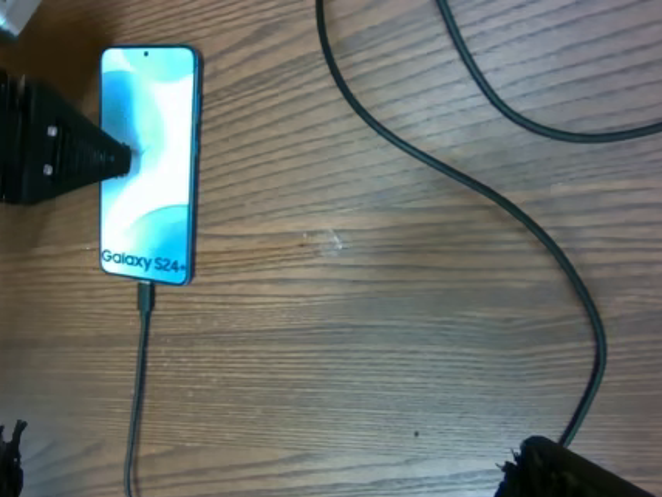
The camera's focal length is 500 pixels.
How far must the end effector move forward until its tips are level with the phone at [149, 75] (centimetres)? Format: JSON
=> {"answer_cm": 28.2}
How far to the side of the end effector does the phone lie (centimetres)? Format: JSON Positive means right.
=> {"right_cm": -8.4}
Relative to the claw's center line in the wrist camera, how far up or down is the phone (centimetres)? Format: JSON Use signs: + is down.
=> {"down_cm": -5.5}
